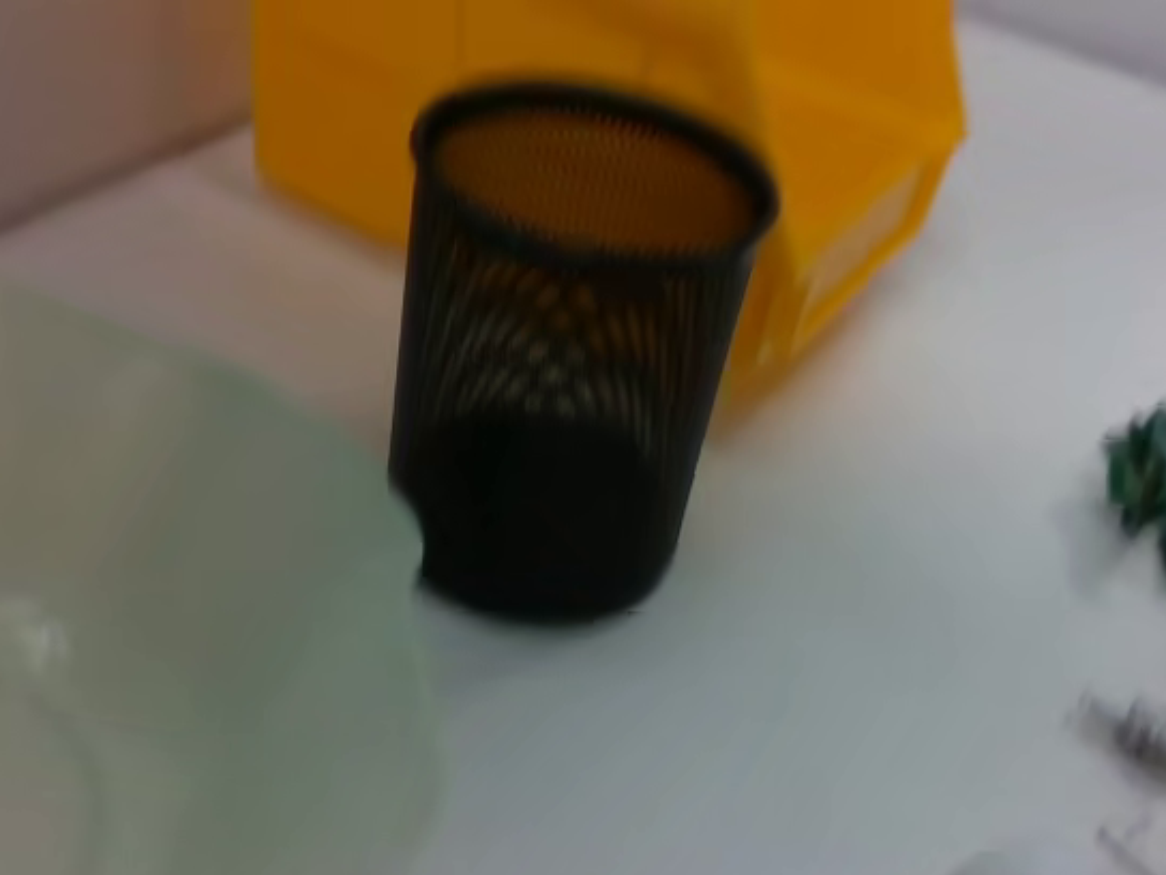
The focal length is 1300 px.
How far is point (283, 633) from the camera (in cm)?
28.0
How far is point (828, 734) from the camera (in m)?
0.32
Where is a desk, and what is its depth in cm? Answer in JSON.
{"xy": [809, 702], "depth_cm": 32.4}
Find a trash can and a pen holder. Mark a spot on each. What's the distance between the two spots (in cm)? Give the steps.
Trash can: at (551, 487), depth: about 30.4 cm
Pen holder: at (584, 380), depth: about 28.7 cm
Gap across the image: about 2.4 cm
Depth gap = 30.4 - 28.7 = 1.7 cm
Total distance = sqrt(gap across the image^2 + depth gap^2) = sqrt(2.4^2 + 1.7^2) = 2.9 cm
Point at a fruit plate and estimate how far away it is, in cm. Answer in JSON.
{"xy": [144, 702], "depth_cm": 28.9}
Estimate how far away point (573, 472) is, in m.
0.30
